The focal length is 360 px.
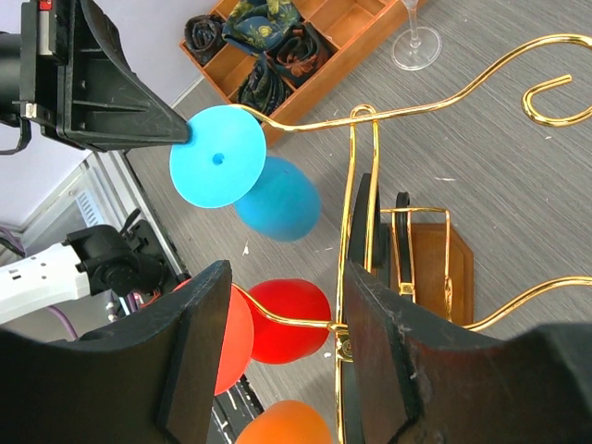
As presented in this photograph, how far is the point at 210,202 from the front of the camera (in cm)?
25.4

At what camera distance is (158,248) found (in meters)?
0.60

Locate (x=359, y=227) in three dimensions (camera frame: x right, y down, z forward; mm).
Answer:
(39, 0, 208)

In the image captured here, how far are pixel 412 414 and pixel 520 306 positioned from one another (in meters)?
0.41

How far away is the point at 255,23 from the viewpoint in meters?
0.53

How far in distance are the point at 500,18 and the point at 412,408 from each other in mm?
577

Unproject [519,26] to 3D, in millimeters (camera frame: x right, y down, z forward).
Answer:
(297, -260, 468)

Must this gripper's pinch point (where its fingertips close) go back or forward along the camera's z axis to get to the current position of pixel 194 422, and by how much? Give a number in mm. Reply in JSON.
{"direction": "back", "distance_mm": 54}

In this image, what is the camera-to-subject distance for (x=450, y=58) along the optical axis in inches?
19.39

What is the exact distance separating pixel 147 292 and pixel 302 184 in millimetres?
350

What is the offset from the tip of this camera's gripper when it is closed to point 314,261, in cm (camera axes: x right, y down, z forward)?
(3.4, 3.1, 35.3)

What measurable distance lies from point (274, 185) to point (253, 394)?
0.32 meters

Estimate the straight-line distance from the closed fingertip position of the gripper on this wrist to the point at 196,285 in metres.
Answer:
0.04

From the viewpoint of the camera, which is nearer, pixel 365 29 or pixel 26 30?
pixel 26 30

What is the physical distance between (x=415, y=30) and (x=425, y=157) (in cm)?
17.1

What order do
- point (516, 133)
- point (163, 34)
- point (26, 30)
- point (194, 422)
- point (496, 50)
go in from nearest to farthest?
1. point (194, 422)
2. point (26, 30)
3. point (516, 133)
4. point (496, 50)
5. point (163, 34)

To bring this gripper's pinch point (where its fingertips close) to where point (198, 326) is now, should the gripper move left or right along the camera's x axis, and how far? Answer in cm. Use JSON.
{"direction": "left", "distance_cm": 2.3}

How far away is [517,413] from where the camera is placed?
0.136 ft

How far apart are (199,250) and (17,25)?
0.40m

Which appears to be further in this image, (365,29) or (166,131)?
(365,29)

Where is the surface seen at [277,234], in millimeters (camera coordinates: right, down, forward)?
(-13, 8, 358)

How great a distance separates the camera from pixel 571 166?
0.41 m

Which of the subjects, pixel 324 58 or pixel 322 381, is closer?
pixel 322 381

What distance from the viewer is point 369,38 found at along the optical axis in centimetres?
51.2

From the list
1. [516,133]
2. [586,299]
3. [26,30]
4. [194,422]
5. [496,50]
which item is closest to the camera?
[194,422]

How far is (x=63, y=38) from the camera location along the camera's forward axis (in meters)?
0.24

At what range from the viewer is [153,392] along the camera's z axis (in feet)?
0.22
